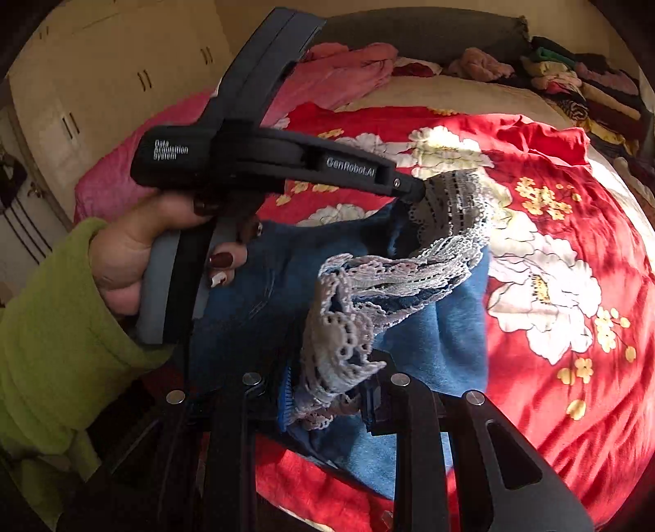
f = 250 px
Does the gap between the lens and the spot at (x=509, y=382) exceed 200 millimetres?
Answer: No
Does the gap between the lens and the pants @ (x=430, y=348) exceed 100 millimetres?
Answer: Yes
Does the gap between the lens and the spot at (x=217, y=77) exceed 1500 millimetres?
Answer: Yes
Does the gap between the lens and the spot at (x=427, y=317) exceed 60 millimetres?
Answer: Yes
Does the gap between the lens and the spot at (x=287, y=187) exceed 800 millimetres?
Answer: No
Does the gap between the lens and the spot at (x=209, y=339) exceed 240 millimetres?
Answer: No
